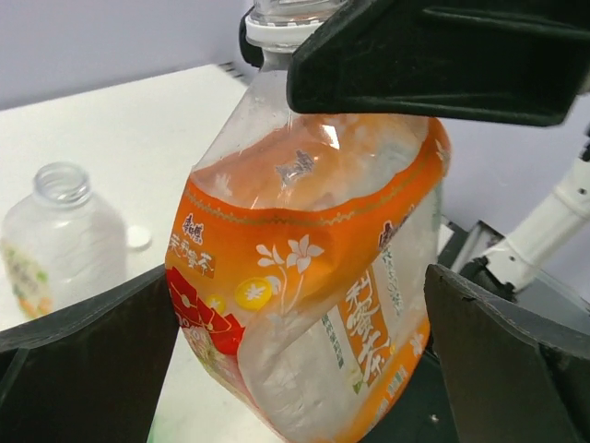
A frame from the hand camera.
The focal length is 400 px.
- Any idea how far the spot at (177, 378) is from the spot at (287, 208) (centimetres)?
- ~42.6 centimetres
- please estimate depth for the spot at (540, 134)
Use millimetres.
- ~708 millimetres
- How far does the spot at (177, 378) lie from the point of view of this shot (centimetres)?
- ~46.3 centimetres
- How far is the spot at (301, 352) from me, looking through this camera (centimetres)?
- ~12.0 centimetres
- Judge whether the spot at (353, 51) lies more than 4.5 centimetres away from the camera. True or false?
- True
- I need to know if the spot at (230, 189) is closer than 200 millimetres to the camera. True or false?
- True
